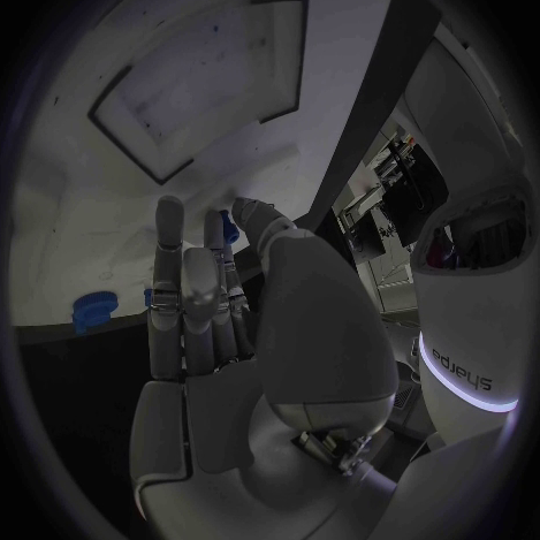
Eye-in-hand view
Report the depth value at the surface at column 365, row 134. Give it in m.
0.124 meters
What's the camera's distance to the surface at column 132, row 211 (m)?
0.070 meters
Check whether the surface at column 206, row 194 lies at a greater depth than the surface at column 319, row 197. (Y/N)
N
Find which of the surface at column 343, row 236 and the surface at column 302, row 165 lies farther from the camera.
the surface at column 343, row 236
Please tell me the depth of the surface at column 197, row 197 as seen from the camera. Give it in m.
0.096 meters
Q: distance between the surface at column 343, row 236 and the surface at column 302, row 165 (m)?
1.377 meters
